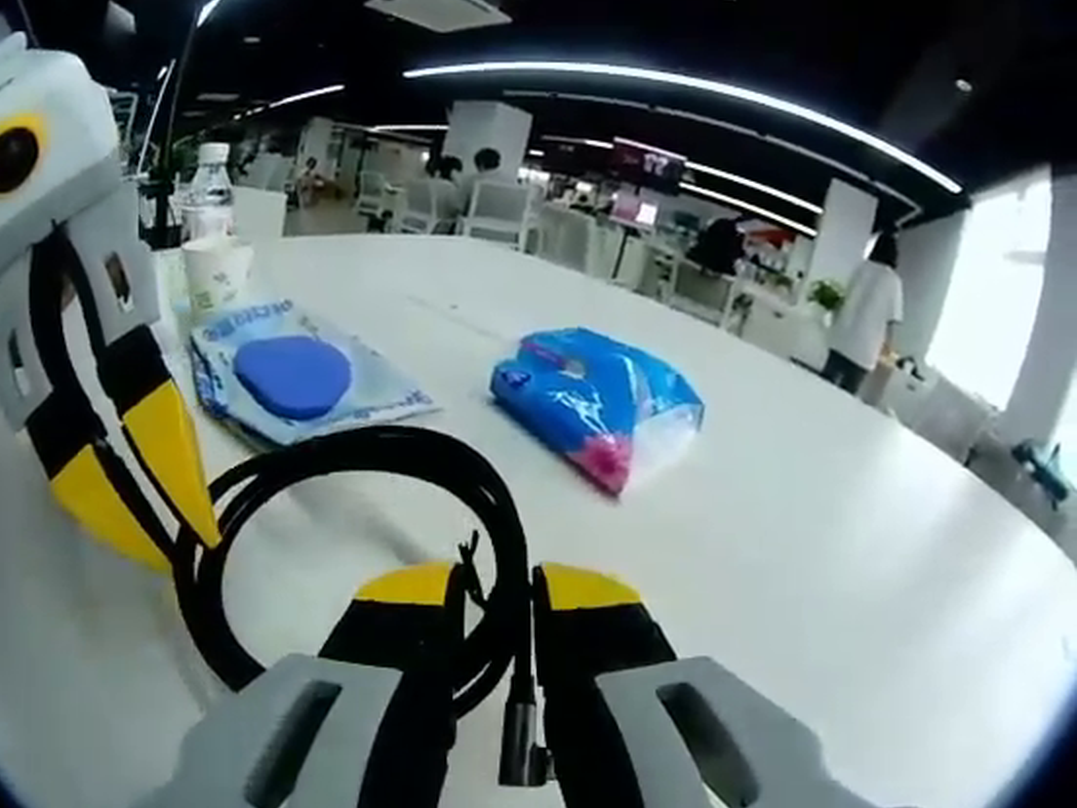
Prompt: The arm nudges the blue tissue pack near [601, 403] directly toward the blue disc. In which image direction does the blue tissue pack move, right or left?
Response: Left

Prompt: If a scanner moves across this frame right to left, which of the blue disc or the blue tissue pack gets scanned earlier?
Response: The blue tissue pack

